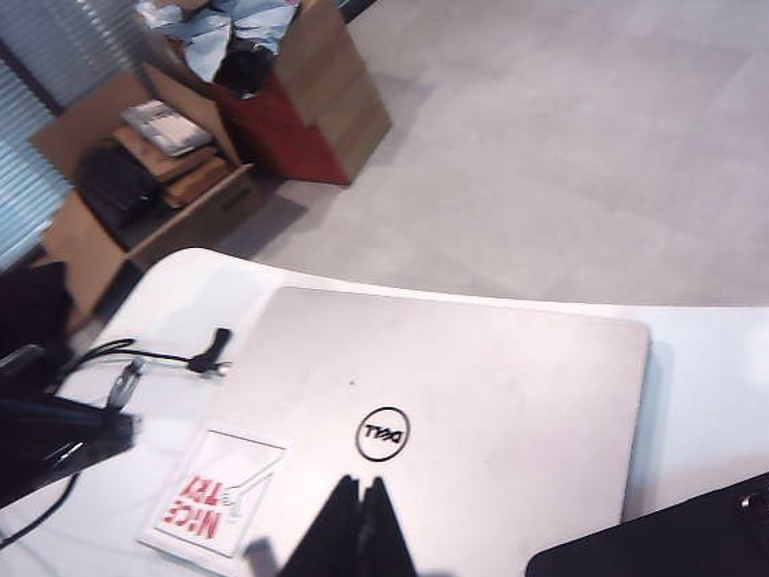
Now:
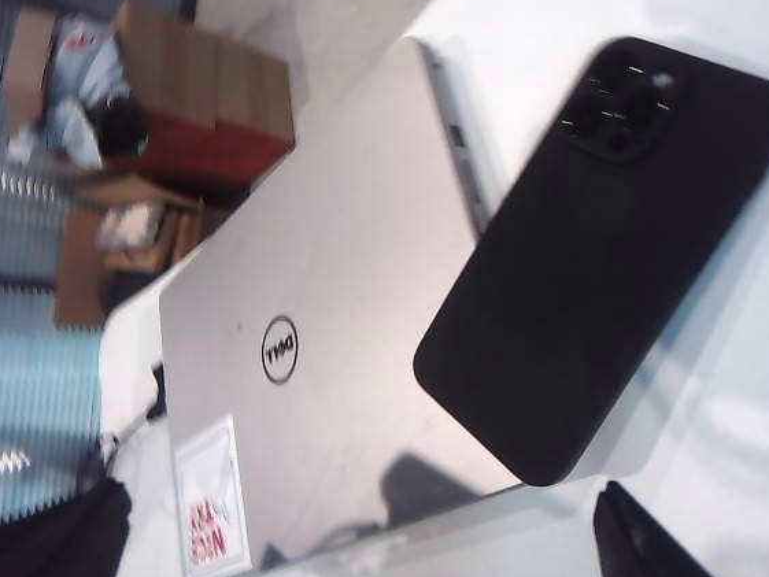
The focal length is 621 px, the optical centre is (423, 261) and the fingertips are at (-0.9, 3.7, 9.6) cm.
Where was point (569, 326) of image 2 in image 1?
out of view
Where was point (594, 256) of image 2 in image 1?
out of view
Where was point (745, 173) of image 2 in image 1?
out of view
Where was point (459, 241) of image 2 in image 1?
[607, 503]
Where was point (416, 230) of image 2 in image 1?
[571, 462]
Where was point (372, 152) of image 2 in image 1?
[561, 372]
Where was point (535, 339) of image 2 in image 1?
out of view
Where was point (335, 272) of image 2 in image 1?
[475, 422]
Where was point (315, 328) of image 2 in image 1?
[429, 445]
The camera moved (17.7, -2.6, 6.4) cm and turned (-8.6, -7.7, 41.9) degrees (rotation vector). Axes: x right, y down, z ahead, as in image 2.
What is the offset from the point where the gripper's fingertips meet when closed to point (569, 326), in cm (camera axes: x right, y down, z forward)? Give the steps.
Match in image 1: out of view, so can't triangulate
Depth by eye ≈ 23.1 cm
Right of the camera = (x − centre x) × depth ÷ focal length = (569 − 423) × 23.1 ÷ 621 = 5.4 cm
Down from the camera = (y − centre y) × depth ÷ focal length = (326 − 261) × 23.1 ÷ 621 = 2.4 cm
From the fingertips = (right, down, depth) − fingertips = (5.4, 2.4, 23.1) − (-0.9, 3.7, 9.6) = (6.3, -1.3, 13.5) cm
Between the fingers? no
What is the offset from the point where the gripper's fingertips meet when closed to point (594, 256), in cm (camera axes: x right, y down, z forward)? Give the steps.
Match in image 1: out of view, so can't triangulate
Depth by eye ≈ 23.1 cm
Right of the camera = (x − centre x) × depth ÷ focal length = (594 − 423) × 23.1 ÷ 621 = 6.4 cm
Down from the camera = (y − centre y) × depth ÷ focal length = (256 − 261) × 23.1 ÷ 621 = -0.2 cm
From the fingertips = (right, down, depth) − fingertips = (6.4, -0.2, 23.1) − (-0.9, 3.7, 9.6) = (7.3, -3.9, 13.5) cm
Between the fingers? no
